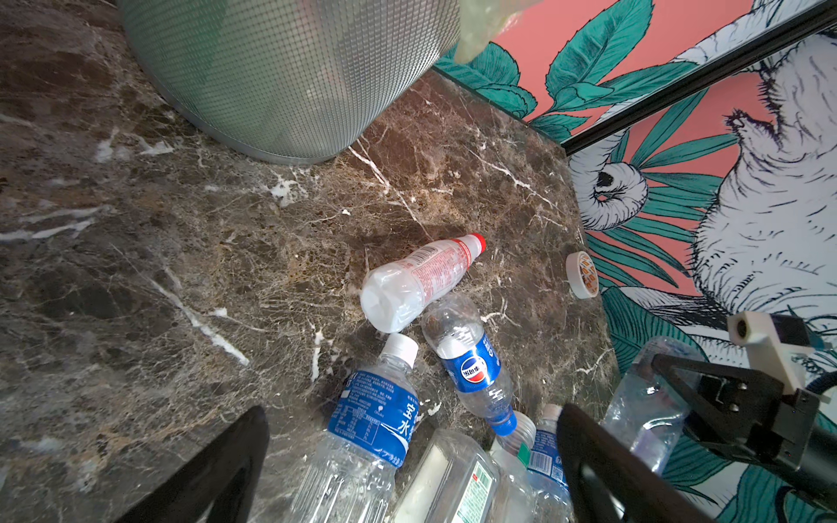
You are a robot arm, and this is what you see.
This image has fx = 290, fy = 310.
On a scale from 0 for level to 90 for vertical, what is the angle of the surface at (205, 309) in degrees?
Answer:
0
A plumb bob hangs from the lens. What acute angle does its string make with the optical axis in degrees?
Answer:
42
